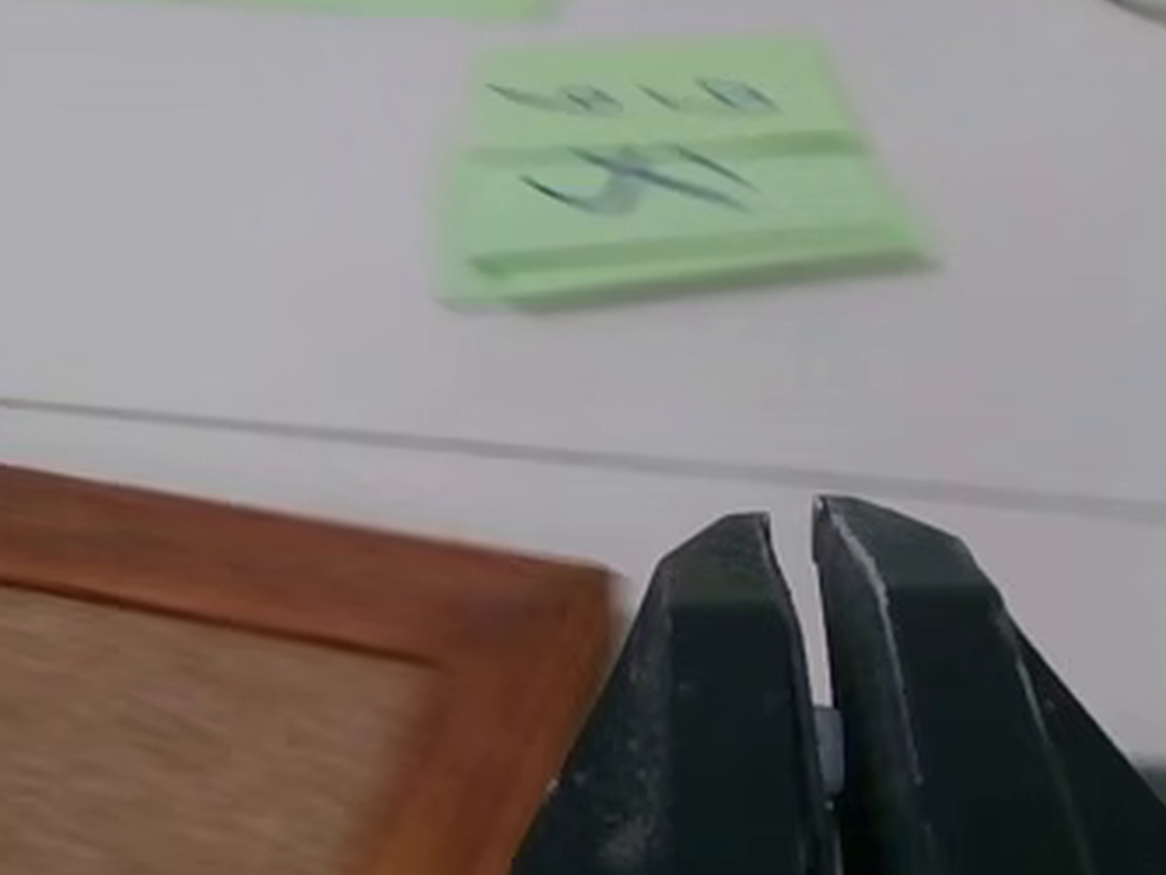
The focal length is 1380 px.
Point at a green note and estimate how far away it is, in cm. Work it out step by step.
Position in the image: (761, 92)
Edge pixels: (474, 98), (838, 92)
Apparent size = √((838 - 474)² + (98 - 92)²) = 364 px
Real size ≈ 7.9 cm
Depth = focal length · real size / apparent size = 1380 · 7.9 / 364 = 30.0 cm
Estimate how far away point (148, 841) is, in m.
0.151
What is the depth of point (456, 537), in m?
0.196
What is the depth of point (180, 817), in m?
0.153
